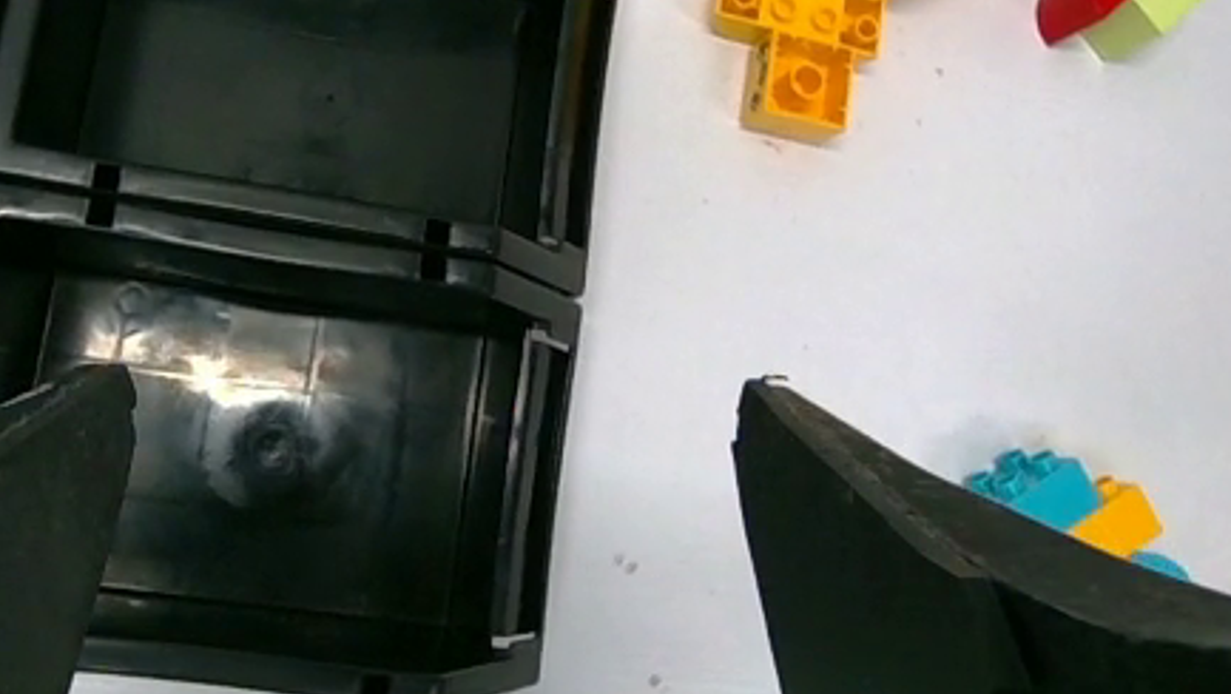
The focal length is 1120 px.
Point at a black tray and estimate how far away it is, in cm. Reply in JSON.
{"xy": [336, 521], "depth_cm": 36.8}
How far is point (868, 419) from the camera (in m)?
0.406
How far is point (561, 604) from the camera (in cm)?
37.8
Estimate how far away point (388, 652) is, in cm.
31.1
